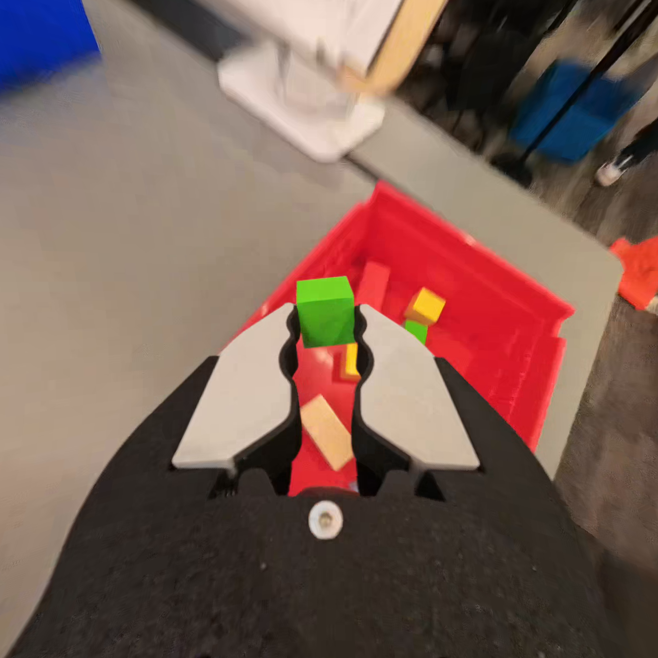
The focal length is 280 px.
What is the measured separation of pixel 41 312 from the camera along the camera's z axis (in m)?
0.26

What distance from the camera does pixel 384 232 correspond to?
29.4 centimetres

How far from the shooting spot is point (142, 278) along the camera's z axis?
0.29 metres

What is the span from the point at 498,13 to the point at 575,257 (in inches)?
55.06

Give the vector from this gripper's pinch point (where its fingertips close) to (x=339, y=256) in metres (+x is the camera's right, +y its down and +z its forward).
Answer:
(0.011, -0.062, 0.127)

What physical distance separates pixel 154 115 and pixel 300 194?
0.727 ft

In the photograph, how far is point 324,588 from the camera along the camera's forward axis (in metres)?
0.04

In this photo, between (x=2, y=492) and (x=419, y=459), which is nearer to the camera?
(x=419, y=459)

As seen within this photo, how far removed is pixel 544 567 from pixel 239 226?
0.36m

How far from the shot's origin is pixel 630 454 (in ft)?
3.58

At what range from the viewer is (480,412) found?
74 mm

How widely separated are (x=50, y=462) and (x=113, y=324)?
124mm

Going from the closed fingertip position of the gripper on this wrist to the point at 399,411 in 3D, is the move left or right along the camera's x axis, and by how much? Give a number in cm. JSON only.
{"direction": "right", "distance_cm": 1.9}

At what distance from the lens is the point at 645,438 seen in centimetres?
112.8

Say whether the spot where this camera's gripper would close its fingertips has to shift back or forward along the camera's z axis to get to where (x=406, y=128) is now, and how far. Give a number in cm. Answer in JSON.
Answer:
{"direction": "forward", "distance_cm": 30.8}

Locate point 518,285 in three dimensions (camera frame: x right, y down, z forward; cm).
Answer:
(17.4, -4.0, 25.4)

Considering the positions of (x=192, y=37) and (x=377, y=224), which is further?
(x=192, y=37)

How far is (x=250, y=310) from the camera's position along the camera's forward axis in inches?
11.88

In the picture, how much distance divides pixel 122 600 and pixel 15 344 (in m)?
0.33

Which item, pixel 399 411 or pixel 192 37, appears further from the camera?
pixel 192 37

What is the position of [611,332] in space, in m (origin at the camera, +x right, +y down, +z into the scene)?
(1.303, 0.015, 1.273)

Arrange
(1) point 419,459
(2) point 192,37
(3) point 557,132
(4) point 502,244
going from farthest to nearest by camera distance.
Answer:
1. (3) point 557,132
2. (2) point 192,37
3. (4) point 502,244
4. (1) point 419,459

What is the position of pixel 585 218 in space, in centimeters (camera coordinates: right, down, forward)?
(140.1, -60.4, 150.8)

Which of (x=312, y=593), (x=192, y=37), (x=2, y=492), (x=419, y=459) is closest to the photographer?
(x=312, y=593)

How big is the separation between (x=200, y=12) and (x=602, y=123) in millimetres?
1880

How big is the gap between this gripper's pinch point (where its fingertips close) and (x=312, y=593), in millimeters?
113

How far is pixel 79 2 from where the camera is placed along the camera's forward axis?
1.095 ft
